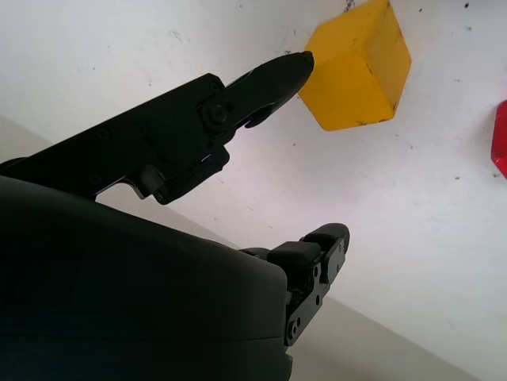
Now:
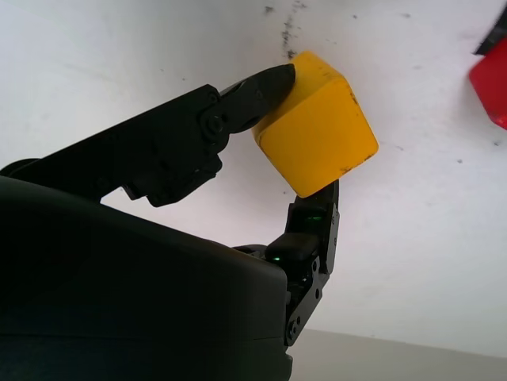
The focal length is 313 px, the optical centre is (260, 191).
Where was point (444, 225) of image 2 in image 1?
[420, 225]
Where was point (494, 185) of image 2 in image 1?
[477, 209]
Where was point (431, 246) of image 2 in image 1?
[402, 238]
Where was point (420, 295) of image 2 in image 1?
[375, 273]
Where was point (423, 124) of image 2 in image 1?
[439, 133]
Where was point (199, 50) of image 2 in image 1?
out of view
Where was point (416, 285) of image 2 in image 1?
[376, 264]
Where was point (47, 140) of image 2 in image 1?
[95, 14]
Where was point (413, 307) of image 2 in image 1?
[365, 280]
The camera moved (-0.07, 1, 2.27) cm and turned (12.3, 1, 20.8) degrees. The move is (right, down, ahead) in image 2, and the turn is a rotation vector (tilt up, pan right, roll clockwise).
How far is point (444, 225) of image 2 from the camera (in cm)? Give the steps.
In image 1: (420, 225)
Lens distortion: small
Corrected for the turn = (420, 225) rotated by (-12.3, -1, -20.8) degrees = (431, 233)
Disparity in x = 431 - 444 = -13 px
Pixels from centre = 431 - 260 = 171 px
Depth = (focal length * move right - pixels from centre * move ahead) / disparity = (313 * (-0.07) - 171 * 2.27) / (-13) = (-21.91 - 388.17) / (-13) = -410.08 / (-13) = 31.5 cm
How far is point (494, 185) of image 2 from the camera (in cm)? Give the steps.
In image 1: (477, 209)
Lens distortion: small
Corrected for the turn = (477, 209) rotated by (-12.3, -1, -20.8) degrees = (475, 198)
Disparity in x = 475 - 494 = -19 px
Pixels from centre = 475 - 260 = 215 px
Depth = (focal length * move right - pixels from centre * move ahead) / disparity = (313 * (-0.07) - 215 * 2.27) / (-19) = (-21.91 - 488.05) / (-19) = -509.96 / (-19) = 26.8 cm
